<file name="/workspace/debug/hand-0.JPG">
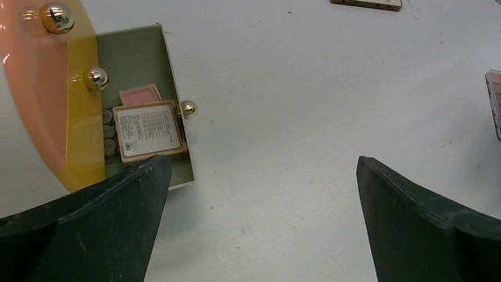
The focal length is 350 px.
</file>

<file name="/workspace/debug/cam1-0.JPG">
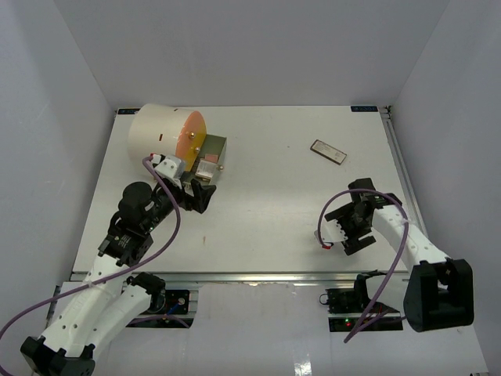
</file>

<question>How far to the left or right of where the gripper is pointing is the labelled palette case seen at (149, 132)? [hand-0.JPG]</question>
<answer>Left: 13.5 cm</answer>
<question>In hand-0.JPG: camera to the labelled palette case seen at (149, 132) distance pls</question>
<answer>38.3 cm</answer>
